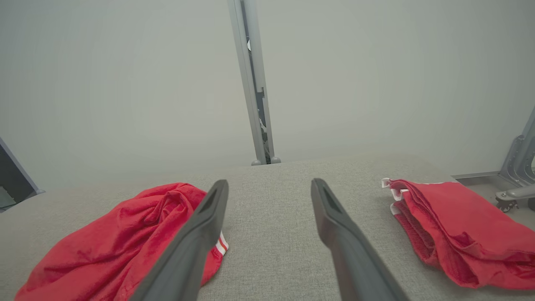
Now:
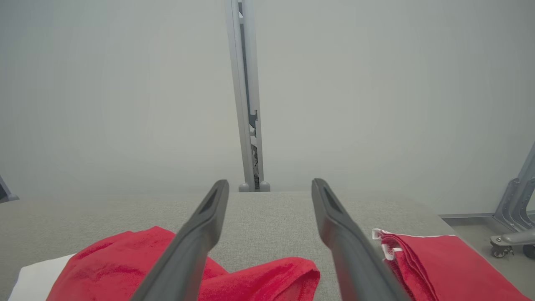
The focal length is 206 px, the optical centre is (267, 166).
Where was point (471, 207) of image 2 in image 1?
[476, 167]
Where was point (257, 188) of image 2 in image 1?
[268, 163]
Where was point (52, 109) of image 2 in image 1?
[68, 103]
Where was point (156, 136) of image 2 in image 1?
[169, 120]
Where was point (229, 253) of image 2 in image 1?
[257, 211]
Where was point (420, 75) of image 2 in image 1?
[422, 38]
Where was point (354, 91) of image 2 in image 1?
[358, 60]
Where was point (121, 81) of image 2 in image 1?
[131, 69]
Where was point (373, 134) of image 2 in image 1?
[378, 101]
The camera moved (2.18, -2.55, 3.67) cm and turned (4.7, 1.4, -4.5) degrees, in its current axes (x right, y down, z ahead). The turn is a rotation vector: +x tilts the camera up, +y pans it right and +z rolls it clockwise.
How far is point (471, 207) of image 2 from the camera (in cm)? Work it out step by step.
In image 1: (476, 167)
Lens distortion: too large to triangulate
Estimated depth ≈ 75.9 cm
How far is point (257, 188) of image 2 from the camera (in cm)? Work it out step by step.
In image 1: (268, 163)
Lens distortion: small
With the camera's turn undone = (268, 163) rotated by (-4.7, -1.4, 4.5) degrees = (263, 180)
Parallax in y = 180 − 188 = -8 px, too small to triangulate
Estimated depth ≈ 78.2 cm
